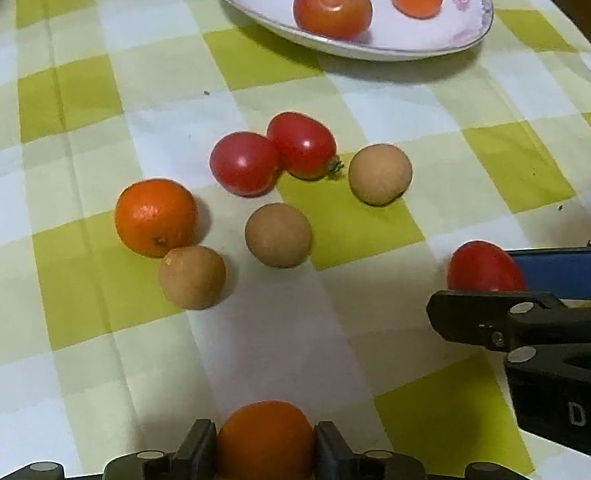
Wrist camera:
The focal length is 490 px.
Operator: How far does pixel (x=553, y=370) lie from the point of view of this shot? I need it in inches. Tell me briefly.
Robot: Along the camera's viewing axis, pixel (x=553, y=370) is 3.7 inches out.
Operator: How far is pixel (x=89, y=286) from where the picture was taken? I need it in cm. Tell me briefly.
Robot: From the lens, pixel (x=89, y=286) is about 18.4 centimeters away.
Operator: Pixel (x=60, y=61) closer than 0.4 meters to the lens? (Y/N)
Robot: Y.
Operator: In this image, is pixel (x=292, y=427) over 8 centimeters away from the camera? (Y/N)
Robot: Y.
